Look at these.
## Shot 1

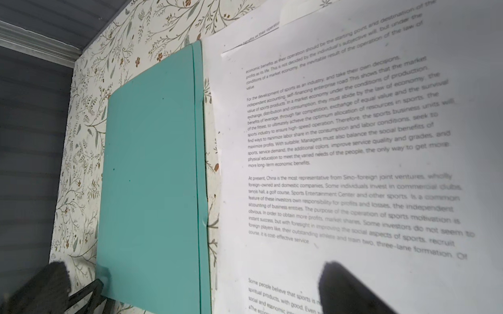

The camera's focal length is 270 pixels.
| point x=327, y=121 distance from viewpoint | 22.1 centimetres |
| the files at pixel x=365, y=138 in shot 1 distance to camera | 20.5 centimetres |
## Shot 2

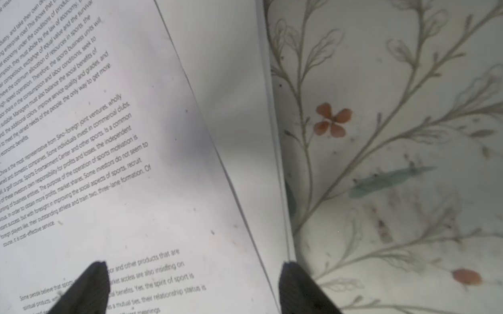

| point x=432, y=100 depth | 11.1 centimetres |
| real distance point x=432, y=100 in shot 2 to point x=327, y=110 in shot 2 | 3.4 centimetres |
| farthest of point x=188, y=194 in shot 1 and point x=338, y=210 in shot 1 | Point x=188, y=194 in shot 1 |
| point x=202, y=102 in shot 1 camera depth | 31.3 centimetres |
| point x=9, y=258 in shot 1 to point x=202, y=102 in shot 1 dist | 67.5 centimetres |
